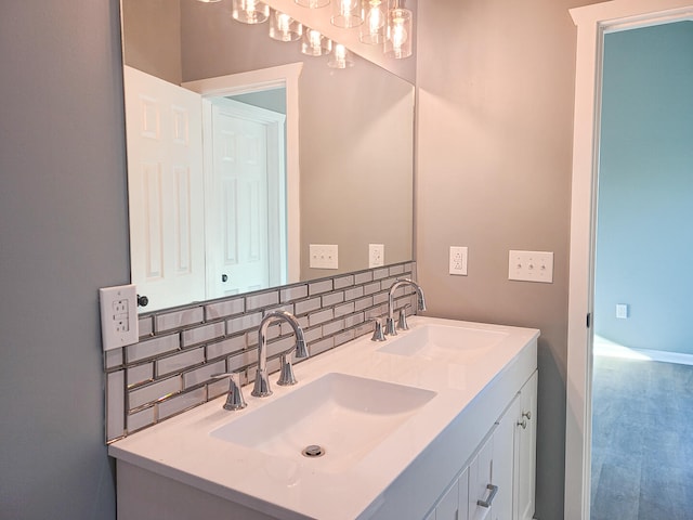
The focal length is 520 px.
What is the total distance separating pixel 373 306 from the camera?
1.96m

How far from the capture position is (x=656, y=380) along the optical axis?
13.6 ft

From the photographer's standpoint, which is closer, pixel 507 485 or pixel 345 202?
pixel 507 485

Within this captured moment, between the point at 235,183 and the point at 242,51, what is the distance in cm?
36

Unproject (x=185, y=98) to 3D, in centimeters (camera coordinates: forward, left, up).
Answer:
(121, 38, 38)

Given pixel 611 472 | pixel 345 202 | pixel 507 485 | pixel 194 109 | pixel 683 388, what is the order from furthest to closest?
pixel 683 388, pixel 611 472, pixel 345 202, pixel 507 485, pixel 194 109

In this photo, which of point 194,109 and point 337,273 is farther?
point 337,273

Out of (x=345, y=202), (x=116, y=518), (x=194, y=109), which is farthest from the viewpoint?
(x=345, y=202)

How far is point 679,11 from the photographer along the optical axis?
1786 millimetres

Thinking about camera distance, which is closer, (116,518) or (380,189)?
(116,518)

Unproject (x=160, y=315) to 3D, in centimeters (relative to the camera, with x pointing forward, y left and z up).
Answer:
(109, 39, -12)

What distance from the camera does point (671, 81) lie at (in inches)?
179

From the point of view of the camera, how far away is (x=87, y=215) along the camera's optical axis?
94cm

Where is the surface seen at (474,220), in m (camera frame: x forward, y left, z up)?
(2.14, -0.53, 0.16)

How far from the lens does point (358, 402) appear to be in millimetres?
1385

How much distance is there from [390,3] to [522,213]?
952 mm

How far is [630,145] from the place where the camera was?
15.6 feet

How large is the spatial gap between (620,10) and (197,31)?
59.4 inches

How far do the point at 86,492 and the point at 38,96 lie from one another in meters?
0.71

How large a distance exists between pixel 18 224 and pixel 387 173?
1499 millimetres

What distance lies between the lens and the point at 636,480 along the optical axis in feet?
8.48

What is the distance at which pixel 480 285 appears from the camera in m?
2.15

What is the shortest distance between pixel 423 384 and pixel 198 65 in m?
0.97
